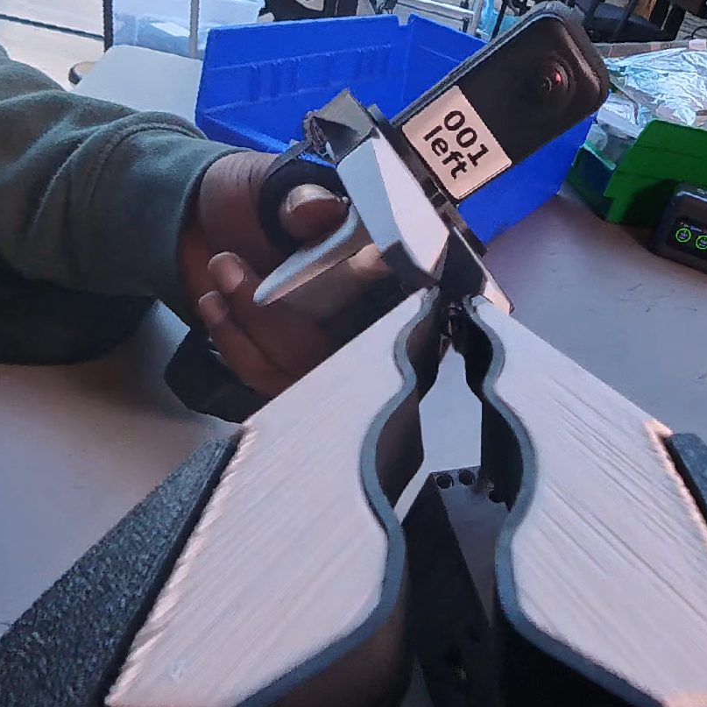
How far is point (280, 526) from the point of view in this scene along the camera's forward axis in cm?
8.4

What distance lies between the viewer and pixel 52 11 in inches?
122.54

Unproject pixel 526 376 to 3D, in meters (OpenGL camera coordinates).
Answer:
(0.028, -0.004, -0.106)

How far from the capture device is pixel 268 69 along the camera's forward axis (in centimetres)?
54.4

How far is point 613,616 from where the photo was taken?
0.068 m

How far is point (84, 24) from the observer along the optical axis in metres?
3.077

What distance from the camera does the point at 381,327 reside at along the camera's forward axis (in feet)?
0.398

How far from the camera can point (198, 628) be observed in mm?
73

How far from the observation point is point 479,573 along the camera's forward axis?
20.1 centimetres

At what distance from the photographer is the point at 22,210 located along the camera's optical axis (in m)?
0.335

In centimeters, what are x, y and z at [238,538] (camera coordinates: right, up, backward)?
(-1.2, -2.1, -8.3)
